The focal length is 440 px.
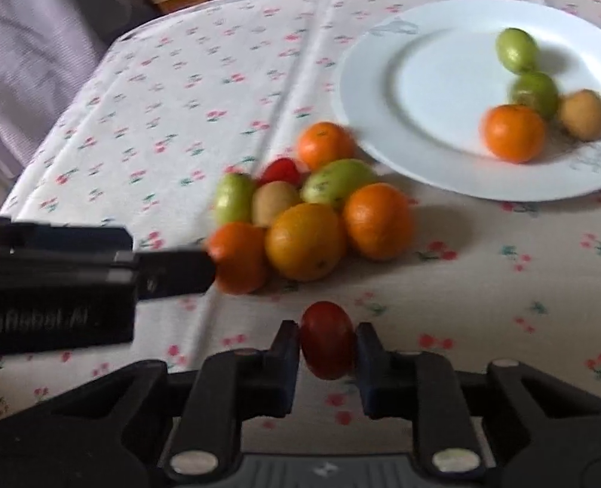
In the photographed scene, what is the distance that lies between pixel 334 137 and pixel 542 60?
0.526 ft

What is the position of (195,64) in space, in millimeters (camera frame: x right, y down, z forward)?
(-95, -158, 365)

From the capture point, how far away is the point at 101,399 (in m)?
0.077

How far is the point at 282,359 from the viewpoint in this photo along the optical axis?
10.6cm

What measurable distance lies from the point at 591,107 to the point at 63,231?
10.29 inches

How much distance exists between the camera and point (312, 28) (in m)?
0.347

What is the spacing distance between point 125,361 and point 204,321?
47mm

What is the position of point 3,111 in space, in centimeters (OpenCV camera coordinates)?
(-46.8, -19.9, 55.7)

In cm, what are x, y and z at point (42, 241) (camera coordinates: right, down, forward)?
(-11.6, 0.0, 17.5)

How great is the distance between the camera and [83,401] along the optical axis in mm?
74

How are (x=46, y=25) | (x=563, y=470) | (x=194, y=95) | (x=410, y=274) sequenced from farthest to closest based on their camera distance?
(x=46, y=25)
(x=194, y=95)
(x=410, y=274)
(x=563, y=470)

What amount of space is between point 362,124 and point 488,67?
10.2 cm

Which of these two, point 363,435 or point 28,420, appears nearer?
point 28,420

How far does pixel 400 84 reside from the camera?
0.263 m

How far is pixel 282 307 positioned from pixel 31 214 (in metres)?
0.228

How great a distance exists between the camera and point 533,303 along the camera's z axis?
0.165 m

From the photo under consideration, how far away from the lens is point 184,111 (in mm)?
320

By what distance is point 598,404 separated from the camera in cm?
6.3

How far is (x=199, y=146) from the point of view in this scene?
0.942ft

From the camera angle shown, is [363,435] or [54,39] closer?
[363,435]

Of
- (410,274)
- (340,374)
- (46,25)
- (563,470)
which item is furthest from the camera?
(46,25)

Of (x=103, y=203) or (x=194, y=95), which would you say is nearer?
(x=103, y=203)

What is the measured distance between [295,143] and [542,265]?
0.156 meters
